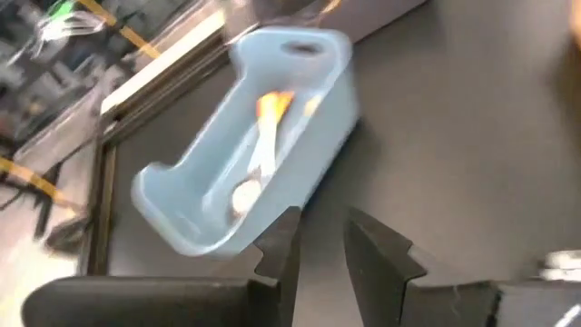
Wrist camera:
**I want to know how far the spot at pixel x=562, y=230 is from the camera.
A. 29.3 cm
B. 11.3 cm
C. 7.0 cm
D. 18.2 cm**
D

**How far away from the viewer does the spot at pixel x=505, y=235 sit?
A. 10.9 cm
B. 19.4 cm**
B

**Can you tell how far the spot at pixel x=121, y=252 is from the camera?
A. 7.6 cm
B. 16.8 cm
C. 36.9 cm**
C

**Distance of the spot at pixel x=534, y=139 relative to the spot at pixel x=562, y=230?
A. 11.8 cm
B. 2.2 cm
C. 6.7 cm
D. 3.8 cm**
C

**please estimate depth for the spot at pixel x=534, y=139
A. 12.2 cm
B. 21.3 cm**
B

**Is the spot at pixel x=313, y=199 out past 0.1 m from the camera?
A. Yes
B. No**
A

